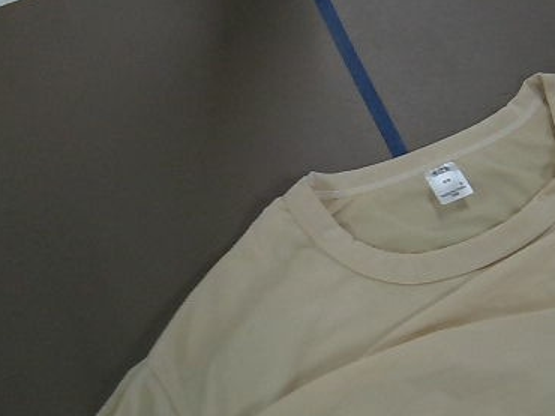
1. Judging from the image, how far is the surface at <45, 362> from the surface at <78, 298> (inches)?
Best guess: 1.5 inches.
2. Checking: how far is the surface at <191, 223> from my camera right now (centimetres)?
41.4 centimetres from the camera.
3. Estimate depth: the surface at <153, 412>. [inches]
Roughly 14.9 inches from the viewpoint.
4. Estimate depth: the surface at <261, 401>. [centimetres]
Depth: 37.9 centimetres.
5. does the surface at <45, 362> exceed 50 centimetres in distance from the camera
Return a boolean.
False
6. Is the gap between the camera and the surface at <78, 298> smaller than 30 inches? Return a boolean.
True
